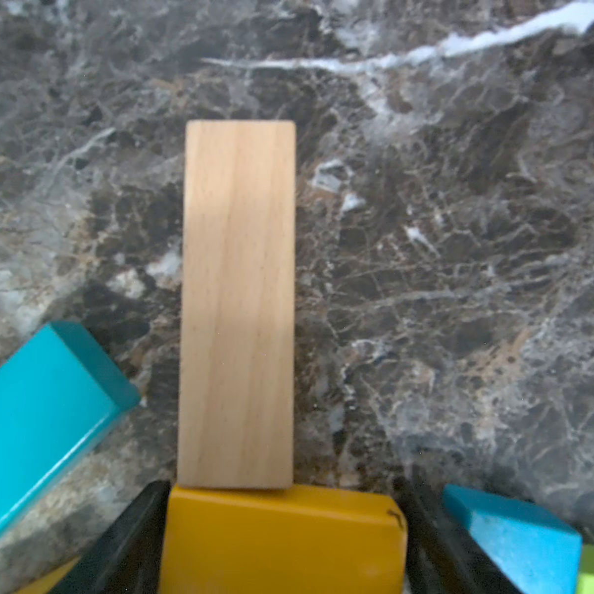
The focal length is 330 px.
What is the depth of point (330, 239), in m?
0.102
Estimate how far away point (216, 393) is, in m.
0.086
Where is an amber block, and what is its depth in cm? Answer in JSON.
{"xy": [282, 544], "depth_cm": 8.0}
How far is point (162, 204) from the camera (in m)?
0.103
